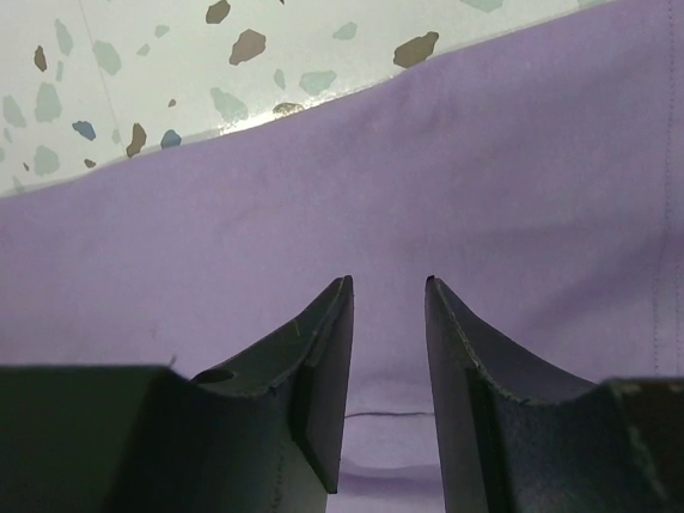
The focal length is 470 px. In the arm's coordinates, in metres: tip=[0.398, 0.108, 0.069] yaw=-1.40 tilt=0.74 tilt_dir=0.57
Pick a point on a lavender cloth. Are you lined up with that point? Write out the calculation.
Lavender cloth: pixel (567, 166)
Where the gripper would land if it went straight down: (433, 250)
Gap right in the picture ≈ 0.052 m
Gap up in the picture ≈ 0.037 m
Picture right, in the arm's axes = (cos(yaw), sin(yaw)) = (cos(-1.40), sin(-1.40)) = (0.170, -0.985)
Picture up, in the arm's axes = (-sin(yaw), cos(yaw)) = (0.985, 0.170)
Move = gap right · picture right + gap up · picture up = 0.052 · (0.170, -0.985) + 0.037 · (0.985, 0.170) = (0.045, -0.045) m
New position = tip + move = (0.398, 0.108) + (0.045, -0.045) = (0.443, 0.063) m
Distance to move = √(0.045² + (-0.045)²) = 0.064 m
Lined up (within 0.02 m)? 0.064 ≥ 0.02, so no
